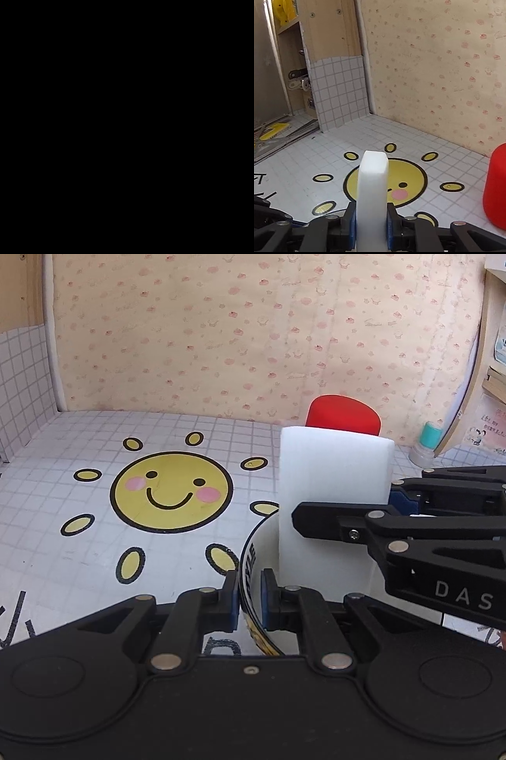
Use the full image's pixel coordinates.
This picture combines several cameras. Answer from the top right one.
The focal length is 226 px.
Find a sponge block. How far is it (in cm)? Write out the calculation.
Pixel: (372, 198)
Endpoints: (356, 209), (386, 209)
Apparent size = 386 - 356 = 30 px
True size ≈ 1.5 cm
Distance = focal length · true size / apparent size = 226 · 1.5 / 30 = 11.3 cm
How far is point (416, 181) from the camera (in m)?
0.315
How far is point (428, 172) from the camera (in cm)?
33.1
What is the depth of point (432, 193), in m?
0.289
